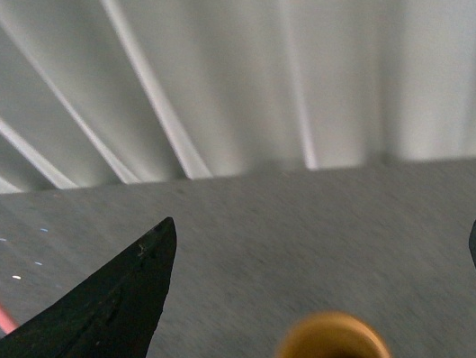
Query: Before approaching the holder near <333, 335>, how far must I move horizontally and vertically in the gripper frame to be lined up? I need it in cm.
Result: right: 2.9 cm, down: 19.3 cm
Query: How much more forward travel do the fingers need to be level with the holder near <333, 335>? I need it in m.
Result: approx. 0.089 m
